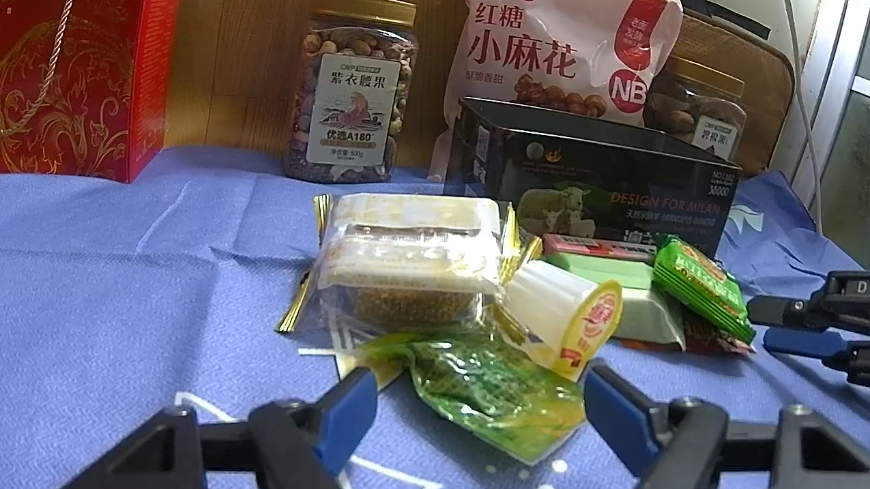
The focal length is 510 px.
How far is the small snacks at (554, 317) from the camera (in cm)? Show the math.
Actual size ≈ 4.3 cm
Endpoints: (532, 360), (577, 275)
Apparent size = sqrt((577 - 532)^2 + (360 - 275)^2) = 96 px
Depth = focal length * actual size / apparent size = 510 * 4.3 / 96 = 22.8 cm
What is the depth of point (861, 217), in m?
0.566
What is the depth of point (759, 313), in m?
0.258
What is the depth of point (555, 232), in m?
0.329
